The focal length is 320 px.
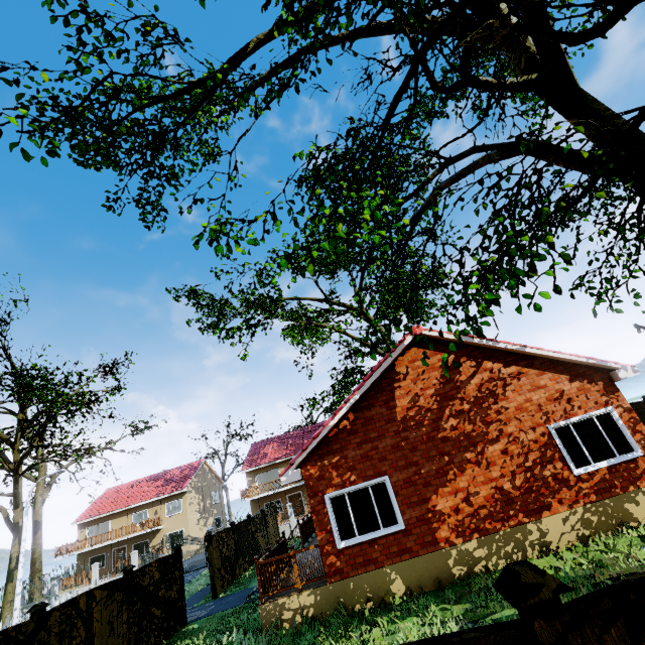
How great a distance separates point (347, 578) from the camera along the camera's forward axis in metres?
8.84

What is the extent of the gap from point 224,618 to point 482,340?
515 inches

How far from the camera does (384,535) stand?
9.12 metres

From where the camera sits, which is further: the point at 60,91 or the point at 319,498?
the point at 319,498

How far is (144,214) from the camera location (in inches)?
332

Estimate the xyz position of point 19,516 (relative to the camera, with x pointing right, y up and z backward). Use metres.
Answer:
(-23.59, -15.11, -25.12)

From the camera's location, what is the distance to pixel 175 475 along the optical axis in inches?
1591

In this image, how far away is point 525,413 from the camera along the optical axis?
989 cm

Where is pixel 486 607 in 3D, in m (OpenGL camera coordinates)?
(3.51, -6.10, -6.91)

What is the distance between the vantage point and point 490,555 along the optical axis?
28.3 ft

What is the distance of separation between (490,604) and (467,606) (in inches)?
32.7

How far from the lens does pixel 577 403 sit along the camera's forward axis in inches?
386

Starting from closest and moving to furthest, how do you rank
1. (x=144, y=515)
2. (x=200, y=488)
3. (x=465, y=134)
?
(x=465, y=134)
(x=144, y=515)
(x=200, y=488)

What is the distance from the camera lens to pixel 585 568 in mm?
7230

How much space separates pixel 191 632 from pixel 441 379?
1184 centimetres

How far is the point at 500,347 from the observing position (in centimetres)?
1052

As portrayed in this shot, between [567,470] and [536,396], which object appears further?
[536,396]

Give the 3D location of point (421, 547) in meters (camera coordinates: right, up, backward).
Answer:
(2.74, -6.22, -8.91)

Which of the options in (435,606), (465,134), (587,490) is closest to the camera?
(465,134)

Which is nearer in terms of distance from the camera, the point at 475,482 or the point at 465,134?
the point at 465,134

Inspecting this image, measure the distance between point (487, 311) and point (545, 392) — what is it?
357 inches

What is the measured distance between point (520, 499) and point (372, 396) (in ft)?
16.1

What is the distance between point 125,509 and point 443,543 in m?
40.6
